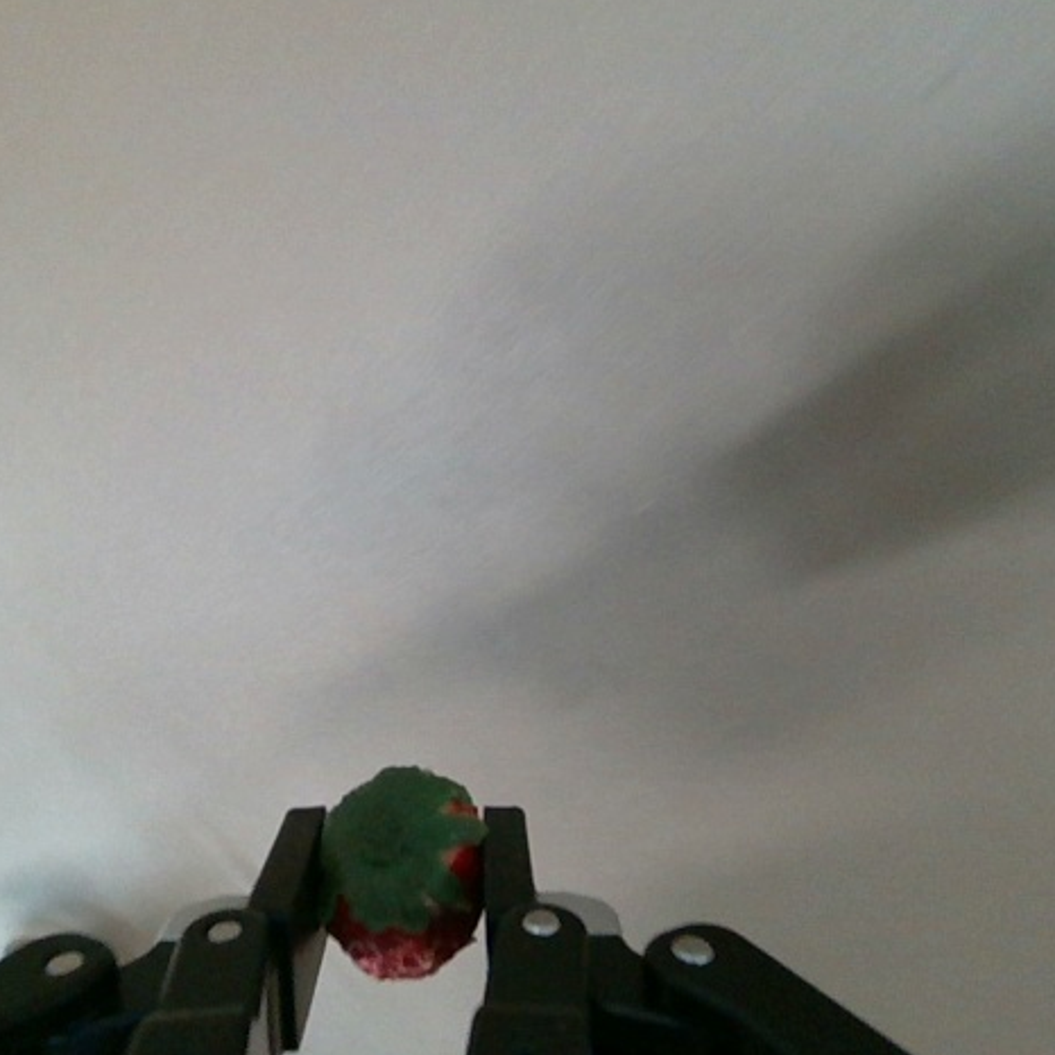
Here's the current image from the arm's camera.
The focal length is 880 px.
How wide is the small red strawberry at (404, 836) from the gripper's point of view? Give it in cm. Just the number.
2.4
